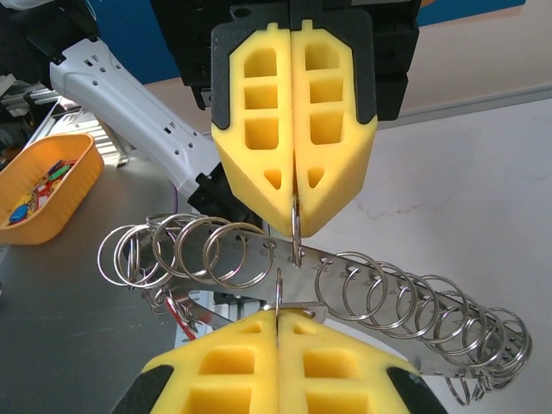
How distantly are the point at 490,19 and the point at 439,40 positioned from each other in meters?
0.09

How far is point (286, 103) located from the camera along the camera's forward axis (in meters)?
0.10

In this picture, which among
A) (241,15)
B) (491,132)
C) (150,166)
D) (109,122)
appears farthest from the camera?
(150,166)

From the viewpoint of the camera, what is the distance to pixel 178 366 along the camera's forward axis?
64mm

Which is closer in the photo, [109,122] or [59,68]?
[59,68]

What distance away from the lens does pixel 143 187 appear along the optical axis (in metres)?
0.63

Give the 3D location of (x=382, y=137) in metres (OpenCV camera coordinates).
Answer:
(0.196, -0.126, 0.613)

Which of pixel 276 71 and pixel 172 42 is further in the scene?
pixel 172 42

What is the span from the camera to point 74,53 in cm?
35.0

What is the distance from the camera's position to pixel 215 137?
0.10 m

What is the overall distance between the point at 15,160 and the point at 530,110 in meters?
0.96

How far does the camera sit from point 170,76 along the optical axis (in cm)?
64.1

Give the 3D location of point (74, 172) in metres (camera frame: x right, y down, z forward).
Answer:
(-0.356, -0.062, 0.600)

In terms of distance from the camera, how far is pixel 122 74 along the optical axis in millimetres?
371

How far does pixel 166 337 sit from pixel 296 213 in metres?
0.40

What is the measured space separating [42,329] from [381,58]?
0.54 m

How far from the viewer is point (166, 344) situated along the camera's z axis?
42.1 centimetres
